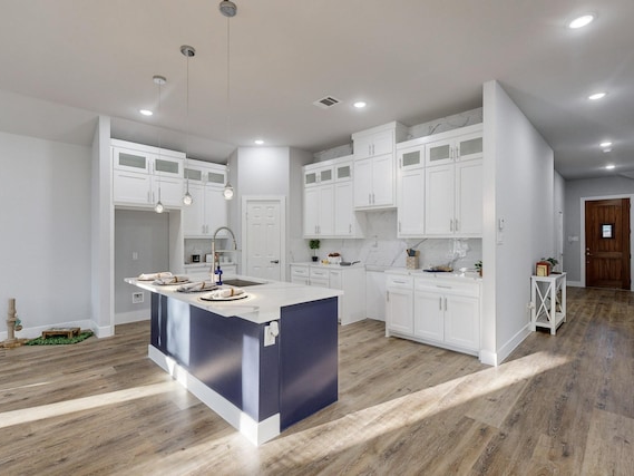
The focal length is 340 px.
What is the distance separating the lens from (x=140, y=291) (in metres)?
5.38

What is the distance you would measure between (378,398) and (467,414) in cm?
68

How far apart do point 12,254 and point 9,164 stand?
117cm

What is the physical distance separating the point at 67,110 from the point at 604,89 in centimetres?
619

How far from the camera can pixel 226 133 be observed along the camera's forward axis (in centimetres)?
517

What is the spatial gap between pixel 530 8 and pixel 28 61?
13.8 ft

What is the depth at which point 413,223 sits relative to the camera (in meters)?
4.50

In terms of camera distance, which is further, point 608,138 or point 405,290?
point 608,138

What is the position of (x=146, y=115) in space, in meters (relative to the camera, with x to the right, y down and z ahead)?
(-2.25, -1.62, 4.44)

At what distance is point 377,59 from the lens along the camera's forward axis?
122 inches

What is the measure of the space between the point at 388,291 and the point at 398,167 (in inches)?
66.6

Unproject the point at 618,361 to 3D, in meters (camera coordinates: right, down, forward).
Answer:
(3.20, 1.31, 3.63)

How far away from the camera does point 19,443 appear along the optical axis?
222 cm

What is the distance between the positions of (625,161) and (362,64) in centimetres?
681

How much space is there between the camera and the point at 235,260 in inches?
235

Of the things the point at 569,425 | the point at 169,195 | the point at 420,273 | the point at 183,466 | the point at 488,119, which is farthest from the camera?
the point at 169,195

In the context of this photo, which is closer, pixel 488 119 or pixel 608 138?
pixel 488 119

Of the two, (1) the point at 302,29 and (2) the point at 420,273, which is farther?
(2) the point at 420,273

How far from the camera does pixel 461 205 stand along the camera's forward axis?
4.04m

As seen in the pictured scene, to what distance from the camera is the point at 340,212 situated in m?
5.56

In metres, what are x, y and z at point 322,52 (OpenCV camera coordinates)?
(0.05, -1.63, 2.99)

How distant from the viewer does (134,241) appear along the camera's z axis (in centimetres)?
534

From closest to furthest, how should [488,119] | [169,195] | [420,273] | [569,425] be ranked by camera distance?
1. [569,425]
2. [488,119]
3. [420,273]
4. [169,195]
